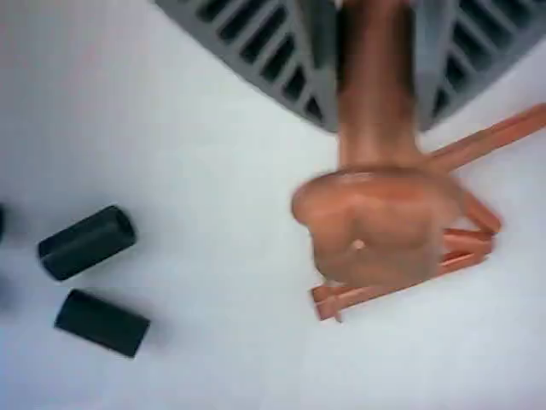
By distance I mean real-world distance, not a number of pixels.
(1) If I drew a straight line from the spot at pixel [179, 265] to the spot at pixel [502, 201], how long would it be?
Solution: 26.5 cm
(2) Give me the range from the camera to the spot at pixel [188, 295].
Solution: 30.5 cm
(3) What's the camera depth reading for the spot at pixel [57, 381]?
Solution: 29.0 cm
